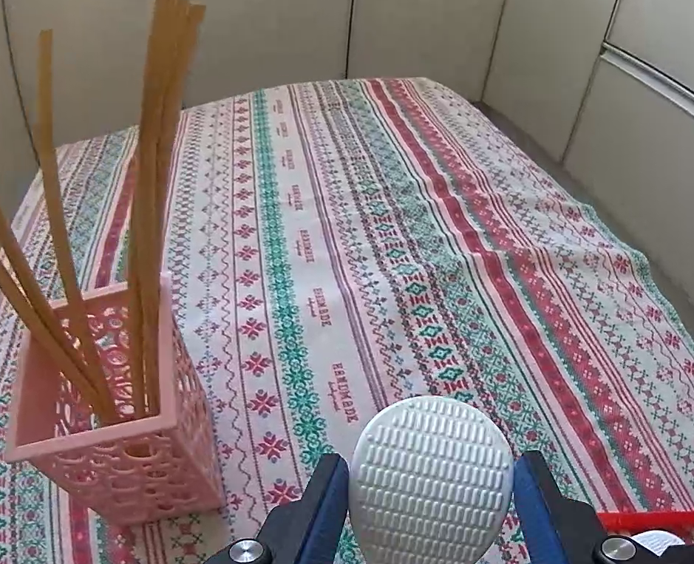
Note to self: check how much farther the surface at x=345, y=131 is from the camera than the surface at x=554, y=517. (in centimeters) Spell it out.
Answer: Forty-four centimetres
What's the as-the-crow-flies distance from the surface at x=499, y=164 to the surface at x=466, y=214? (in centimeters) Spell it out.
Answer: Eleven centimetres
Would you say the surface at x=635, y=131 or the surface at x=466, y=214 is farther from the camera?
Answer: The surface at x=635, y=131
What is the distance between the camera and the surface at x=374, y=103? (in centimeters) Spell it out.
Answer: Fifty-seven centimetres
What's the depth to the surface at x=140, y=24? (in centimeters) Spell it out.
Answer: Eighty-two centimetres
